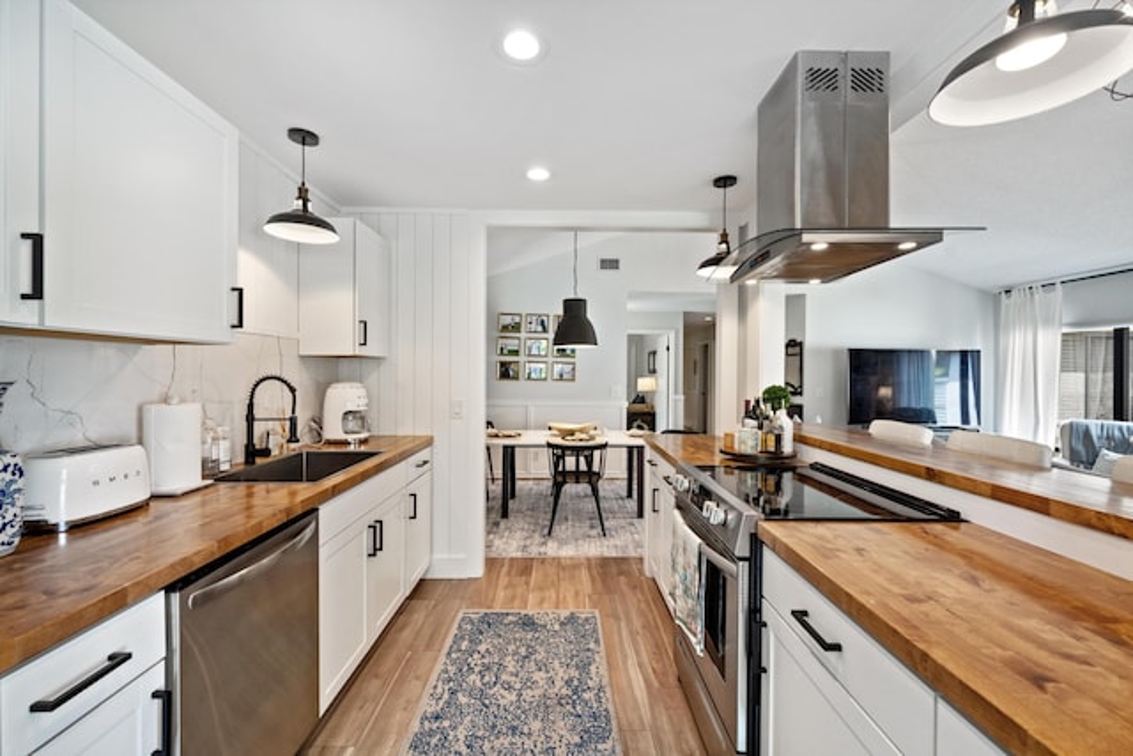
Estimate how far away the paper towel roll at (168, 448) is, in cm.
160.3
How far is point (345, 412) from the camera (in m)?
2.824
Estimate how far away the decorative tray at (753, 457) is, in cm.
237.5
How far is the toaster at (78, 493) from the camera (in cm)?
124.2
